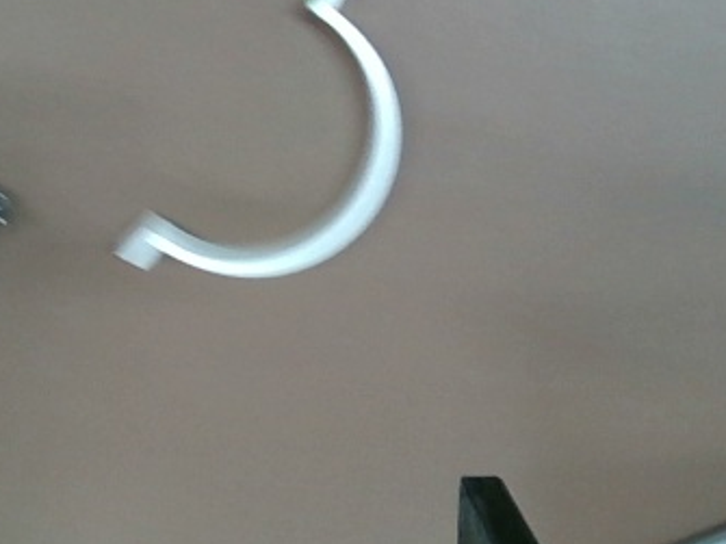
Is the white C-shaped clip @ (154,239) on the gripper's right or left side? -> That's left.
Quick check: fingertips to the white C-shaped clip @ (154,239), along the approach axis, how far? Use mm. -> Roughly 309 mm.
